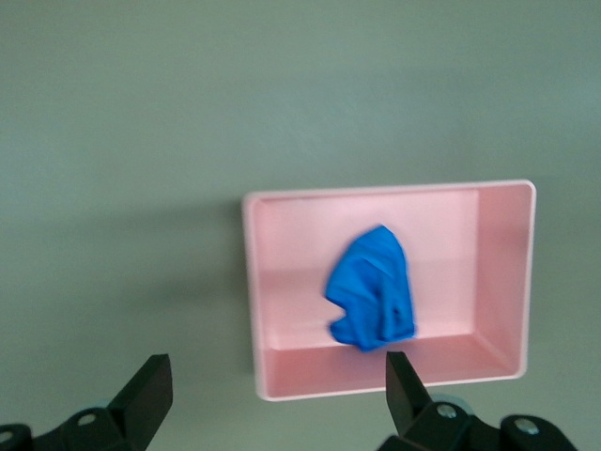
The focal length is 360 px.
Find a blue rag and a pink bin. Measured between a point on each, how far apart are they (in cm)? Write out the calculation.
Blue rag: pixel (368, 284), depth ≈ 47.7 cm
Pink bin: pixel (464, 234), depth ≈ 50.7 cm
Difference in the image plane ≈ 15.4 cm
Depth difference = 50.7 − 47.7 = 3.0 cm
Straight-line distance = √(difference in the image plane² + depth difference²) = √(15.4² + 3.0²) = 15.7 cm
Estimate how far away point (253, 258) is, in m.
0.41
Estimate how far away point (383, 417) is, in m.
0.55
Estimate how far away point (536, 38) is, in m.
0.47
